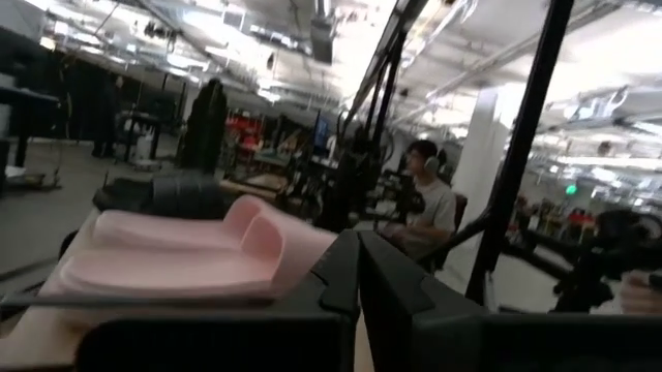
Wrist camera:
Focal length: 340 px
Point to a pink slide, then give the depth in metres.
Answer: x=186, y=253, 0.28 metres
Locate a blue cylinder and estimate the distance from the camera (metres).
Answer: not in this picture
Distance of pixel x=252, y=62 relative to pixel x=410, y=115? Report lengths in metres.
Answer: 2.80 metres
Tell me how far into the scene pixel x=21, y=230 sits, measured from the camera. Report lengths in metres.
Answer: 2.64 metres
